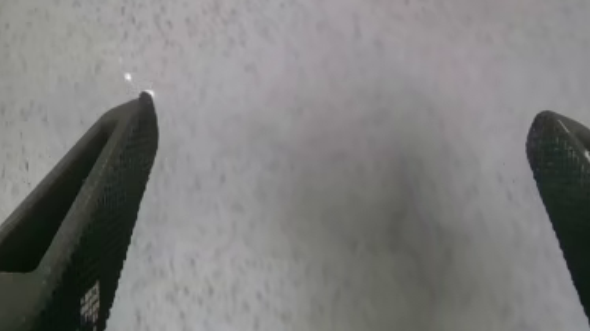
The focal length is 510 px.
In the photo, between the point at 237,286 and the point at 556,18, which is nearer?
the point at 237,286

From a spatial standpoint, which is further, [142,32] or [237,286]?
[142,32]

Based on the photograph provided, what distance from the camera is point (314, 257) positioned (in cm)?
34.5

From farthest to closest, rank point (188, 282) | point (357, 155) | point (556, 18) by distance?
point (556, 18)
point (357, 155)
point (188, 282)

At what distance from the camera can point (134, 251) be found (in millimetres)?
339

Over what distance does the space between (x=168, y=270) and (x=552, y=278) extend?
0.853ft

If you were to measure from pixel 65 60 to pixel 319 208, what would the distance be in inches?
8.41

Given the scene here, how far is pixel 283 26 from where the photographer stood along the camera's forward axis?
1.281 ft

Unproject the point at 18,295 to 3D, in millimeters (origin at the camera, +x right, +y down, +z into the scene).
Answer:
(-38, 18, 70)

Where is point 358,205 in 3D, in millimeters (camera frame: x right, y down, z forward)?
(44, 28, 356)

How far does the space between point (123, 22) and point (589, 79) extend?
36.2cm

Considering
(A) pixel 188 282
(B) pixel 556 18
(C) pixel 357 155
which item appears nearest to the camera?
(A) pixel 188 282

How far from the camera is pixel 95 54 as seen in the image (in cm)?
37.5

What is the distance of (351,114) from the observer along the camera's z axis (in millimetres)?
374

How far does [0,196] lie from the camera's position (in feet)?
1.124

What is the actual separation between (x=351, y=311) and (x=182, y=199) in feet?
0.441

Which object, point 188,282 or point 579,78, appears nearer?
point 188,282

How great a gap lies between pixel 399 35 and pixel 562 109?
13.6cm

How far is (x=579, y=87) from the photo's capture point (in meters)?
0.392

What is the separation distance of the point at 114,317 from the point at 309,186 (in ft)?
0.497

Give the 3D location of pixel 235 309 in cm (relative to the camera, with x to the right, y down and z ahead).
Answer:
(-3.8, 9.2, 33.3)

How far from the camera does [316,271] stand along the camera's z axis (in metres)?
0.342

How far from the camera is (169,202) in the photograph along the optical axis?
1.144ft
